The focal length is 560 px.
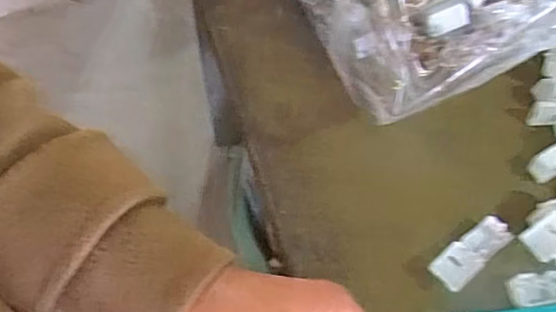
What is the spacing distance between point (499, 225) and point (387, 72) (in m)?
0.116

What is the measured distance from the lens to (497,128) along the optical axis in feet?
1.233

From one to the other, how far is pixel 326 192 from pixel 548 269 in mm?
136

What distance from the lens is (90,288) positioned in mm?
240

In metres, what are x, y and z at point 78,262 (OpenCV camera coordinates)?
(-0.084, 0.045, 0.237)

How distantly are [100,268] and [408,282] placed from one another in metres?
0.178

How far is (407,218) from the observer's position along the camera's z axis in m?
0.344

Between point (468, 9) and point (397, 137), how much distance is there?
90mm

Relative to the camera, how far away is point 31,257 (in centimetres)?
24.1

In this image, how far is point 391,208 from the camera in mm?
346

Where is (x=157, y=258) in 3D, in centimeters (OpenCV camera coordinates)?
(-5.1, 4.3, 23.7)

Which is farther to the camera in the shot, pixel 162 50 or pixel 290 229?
pixel 162 50

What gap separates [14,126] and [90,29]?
1.111 m

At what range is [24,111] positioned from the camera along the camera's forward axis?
10.49 inches

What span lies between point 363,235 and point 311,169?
0.053 metres

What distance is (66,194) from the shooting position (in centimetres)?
24.5

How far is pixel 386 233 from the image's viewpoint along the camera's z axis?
1.112 ft

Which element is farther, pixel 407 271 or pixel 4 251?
pixel 407 271

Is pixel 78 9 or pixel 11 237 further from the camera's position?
pixel 78 9

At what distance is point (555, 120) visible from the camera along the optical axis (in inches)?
14.59

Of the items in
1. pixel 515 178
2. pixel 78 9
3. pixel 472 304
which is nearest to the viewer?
pixel 472 304

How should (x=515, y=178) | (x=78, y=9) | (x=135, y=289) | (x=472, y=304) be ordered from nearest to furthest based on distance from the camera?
(x=135, y=289)
(x=472, y=304)
(x=515, y=178)
(x=78, y=9)

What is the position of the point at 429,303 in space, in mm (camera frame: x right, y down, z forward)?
(88, 85, 323)
